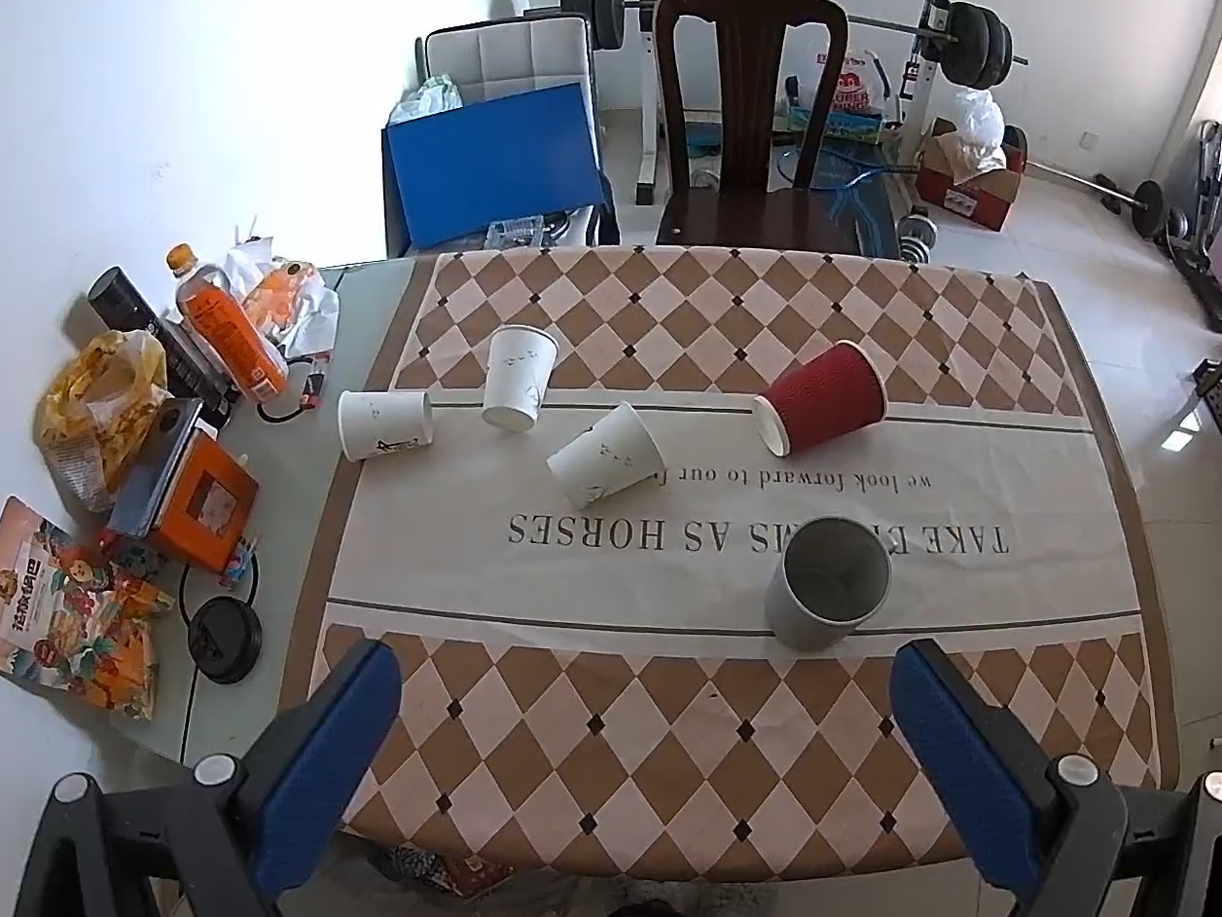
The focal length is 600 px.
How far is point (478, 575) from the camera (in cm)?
53.3
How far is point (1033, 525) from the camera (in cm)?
52.8
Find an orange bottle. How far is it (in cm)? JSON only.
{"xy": [207, 302], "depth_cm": 50.2}
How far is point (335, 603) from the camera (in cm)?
52.1
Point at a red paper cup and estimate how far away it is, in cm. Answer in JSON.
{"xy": [823, 399], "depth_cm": 52.8}
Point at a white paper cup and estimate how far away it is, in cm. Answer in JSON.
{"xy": [613, 456], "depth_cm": 52.2}
